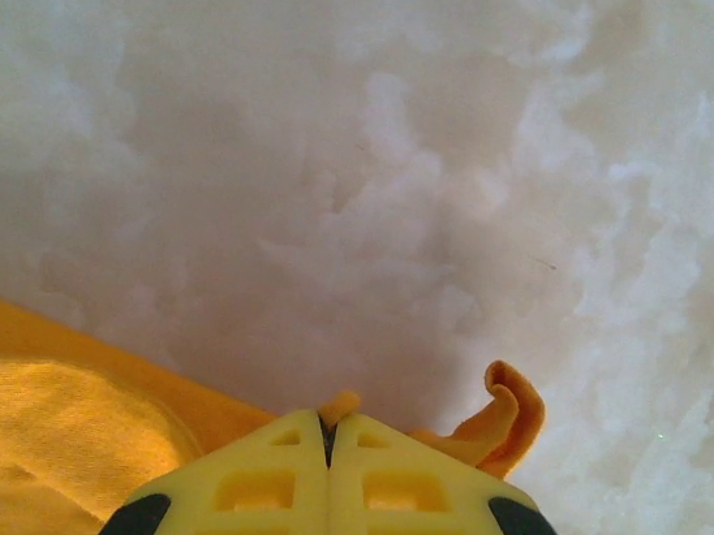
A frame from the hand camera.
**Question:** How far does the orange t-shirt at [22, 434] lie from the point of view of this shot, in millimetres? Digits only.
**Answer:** 125

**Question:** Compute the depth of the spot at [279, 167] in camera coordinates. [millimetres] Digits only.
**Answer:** 138

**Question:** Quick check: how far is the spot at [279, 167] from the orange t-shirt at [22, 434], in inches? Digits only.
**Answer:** 3.8

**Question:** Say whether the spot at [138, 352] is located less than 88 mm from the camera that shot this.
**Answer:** no

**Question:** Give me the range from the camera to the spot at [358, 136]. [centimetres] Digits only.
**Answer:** 14.3

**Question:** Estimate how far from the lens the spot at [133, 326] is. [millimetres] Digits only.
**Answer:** 135

